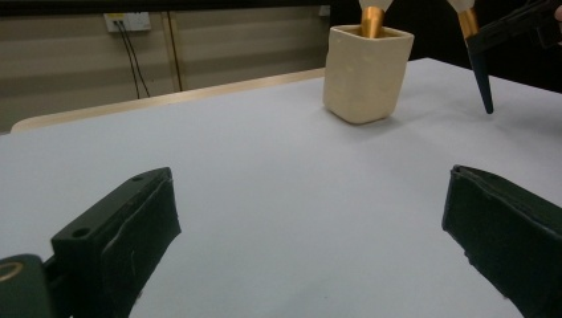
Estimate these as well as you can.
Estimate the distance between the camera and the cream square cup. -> 0.325 m
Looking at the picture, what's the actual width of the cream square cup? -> 0.098 m
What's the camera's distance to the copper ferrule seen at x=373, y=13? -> 0.363 m
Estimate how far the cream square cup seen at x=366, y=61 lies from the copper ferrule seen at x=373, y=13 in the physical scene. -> 0.086 m
